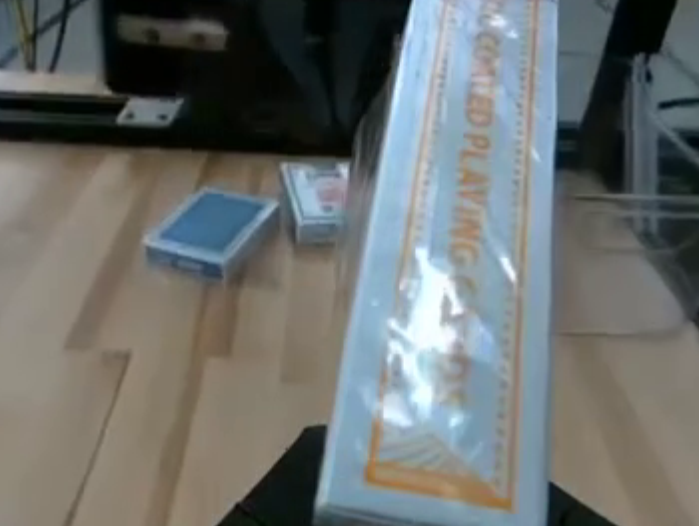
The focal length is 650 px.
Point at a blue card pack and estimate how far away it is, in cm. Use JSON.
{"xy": [212, 231], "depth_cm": 46.0}
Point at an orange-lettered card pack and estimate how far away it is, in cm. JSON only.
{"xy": [450, 271], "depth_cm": 7.3}
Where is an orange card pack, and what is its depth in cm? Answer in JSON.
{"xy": [430, 515], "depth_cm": 6.0}
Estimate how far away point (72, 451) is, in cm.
32.6
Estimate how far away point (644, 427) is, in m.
0.358
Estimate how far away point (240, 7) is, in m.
0.278
